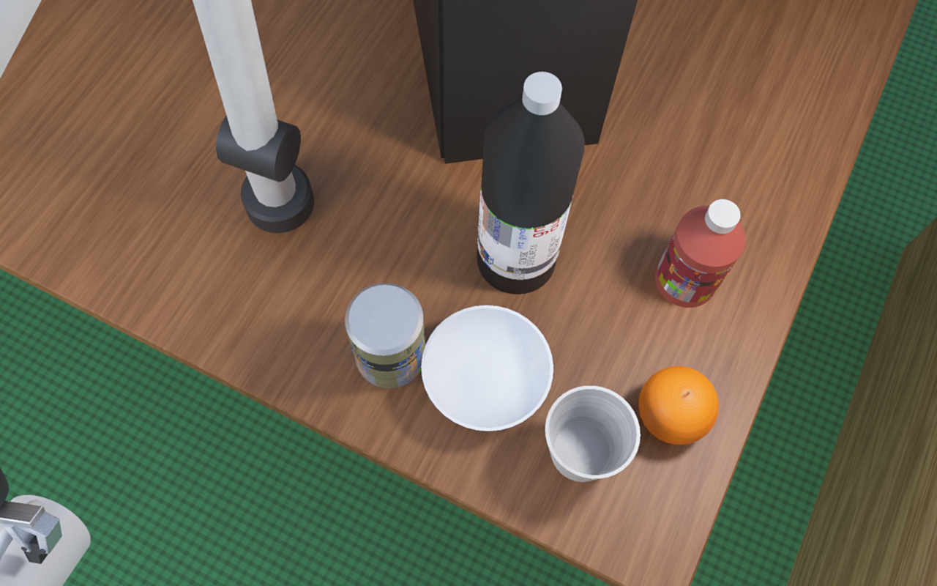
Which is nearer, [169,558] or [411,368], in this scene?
[411,368]

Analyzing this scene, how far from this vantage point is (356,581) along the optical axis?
145.3 cm

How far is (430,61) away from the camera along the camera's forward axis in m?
1.00

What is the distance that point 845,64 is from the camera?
110.7 cm

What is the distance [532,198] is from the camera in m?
0.78

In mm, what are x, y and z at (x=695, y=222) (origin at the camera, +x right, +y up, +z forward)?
(221, 69, 875)

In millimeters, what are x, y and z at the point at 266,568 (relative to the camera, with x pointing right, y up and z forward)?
(-330, -448, 1459)

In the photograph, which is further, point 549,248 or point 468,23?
point 549,248

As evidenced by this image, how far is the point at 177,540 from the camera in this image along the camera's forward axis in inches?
57.99

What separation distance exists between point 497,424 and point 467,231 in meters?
0.23

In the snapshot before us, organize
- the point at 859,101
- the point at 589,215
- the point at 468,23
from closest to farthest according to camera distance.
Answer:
the point at 468,23 → the point at 589,215 → the point at 859,101

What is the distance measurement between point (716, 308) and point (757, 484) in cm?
67.3

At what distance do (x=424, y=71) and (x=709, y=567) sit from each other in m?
0.93

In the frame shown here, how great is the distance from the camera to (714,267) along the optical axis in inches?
34.60

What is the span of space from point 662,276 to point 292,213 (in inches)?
15.94

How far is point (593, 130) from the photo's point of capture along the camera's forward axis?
3.364 feet

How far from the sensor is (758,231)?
101.2 cm
